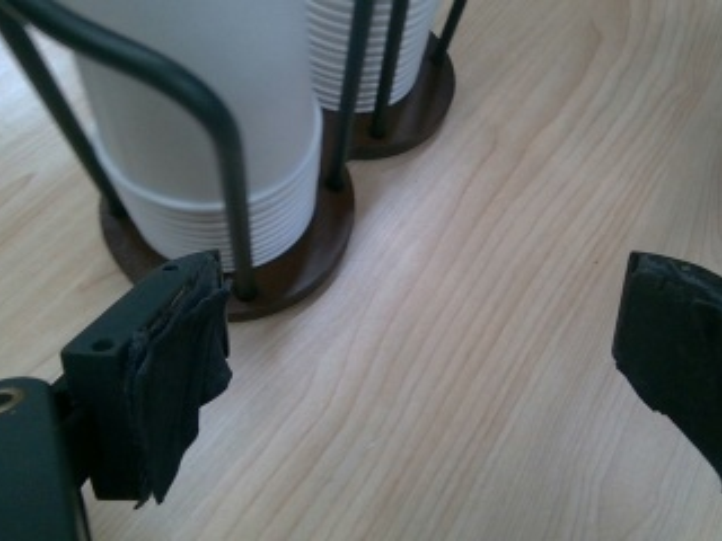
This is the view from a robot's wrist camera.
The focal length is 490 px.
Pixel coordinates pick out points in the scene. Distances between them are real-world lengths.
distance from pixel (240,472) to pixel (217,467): 0.3 in
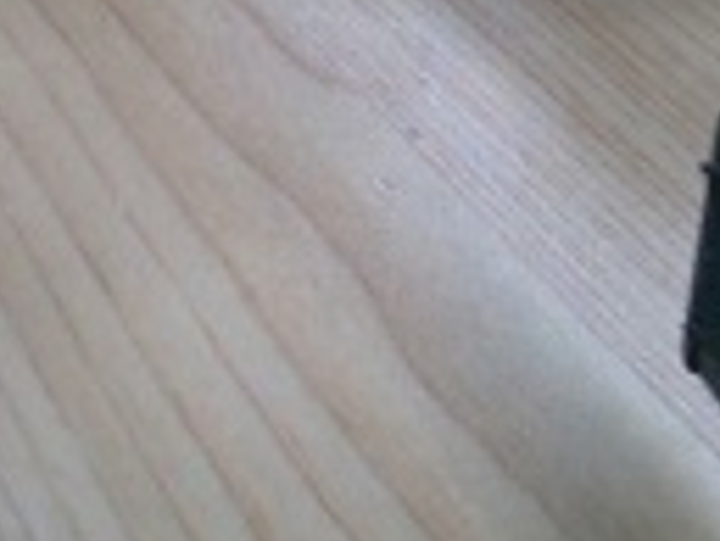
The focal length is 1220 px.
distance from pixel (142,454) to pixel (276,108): 2.0 in
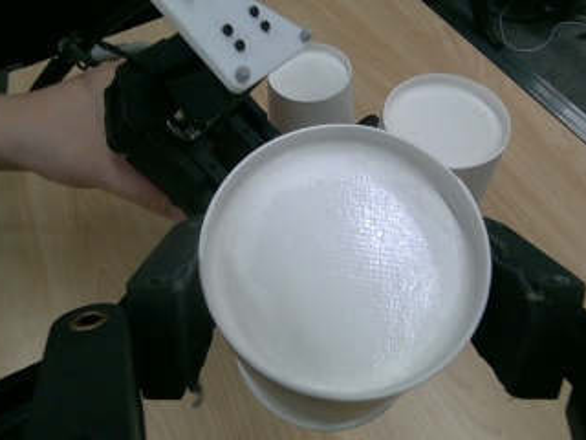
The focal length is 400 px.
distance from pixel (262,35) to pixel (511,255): 5.3 in
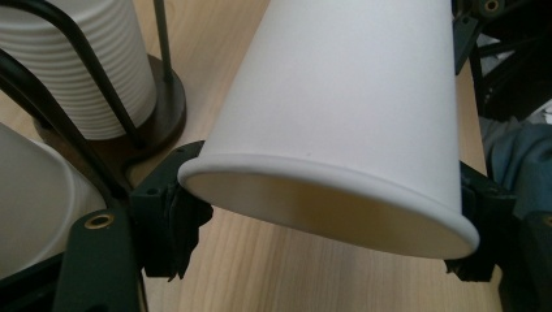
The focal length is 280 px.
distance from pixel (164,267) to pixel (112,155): 6.1 in
